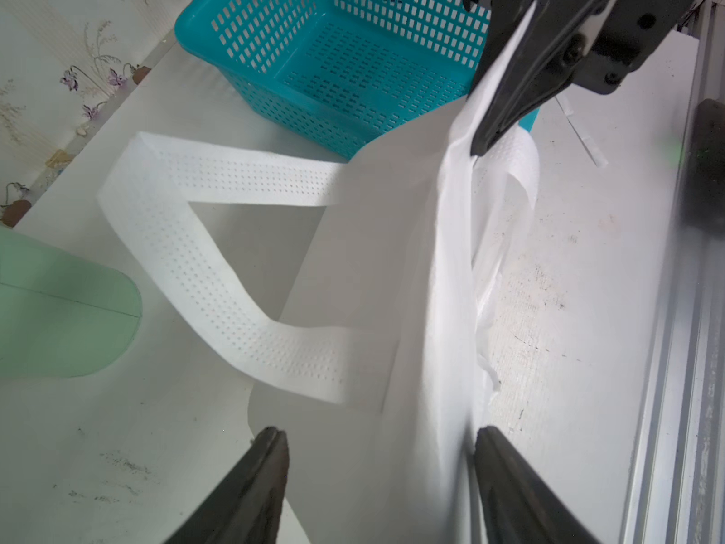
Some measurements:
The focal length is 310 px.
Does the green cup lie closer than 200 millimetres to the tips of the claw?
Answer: No
